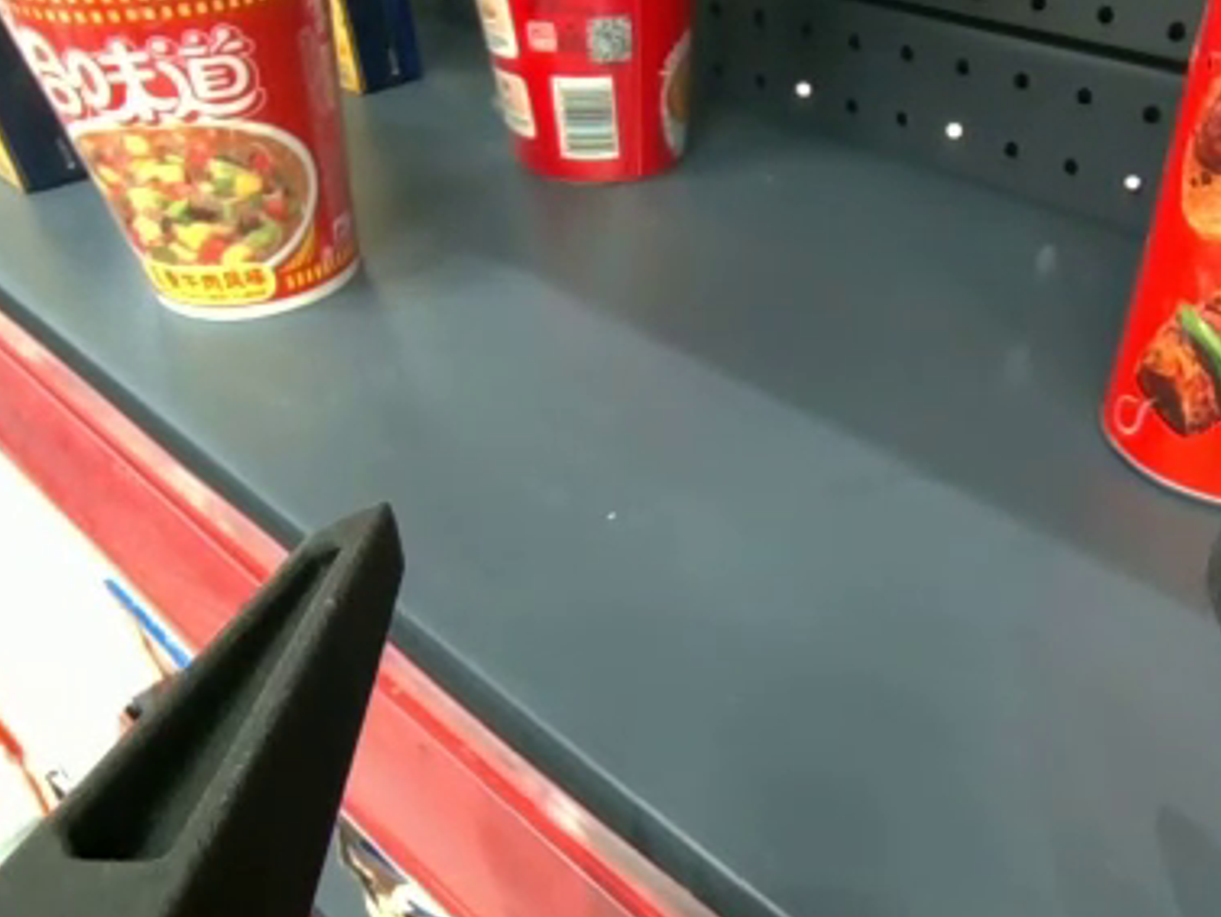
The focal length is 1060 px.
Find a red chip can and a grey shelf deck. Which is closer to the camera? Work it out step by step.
Red chip can: at (587, 46), depth ≈ 34.5 cm
Grey shelf deck: at (801, 594), depth ≈ 22.4 cm
Comparison: 22.4 < 34.5
Answer: grey shelf deck
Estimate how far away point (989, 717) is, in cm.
20.1
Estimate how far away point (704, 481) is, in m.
0.250
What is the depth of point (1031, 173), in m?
0.370
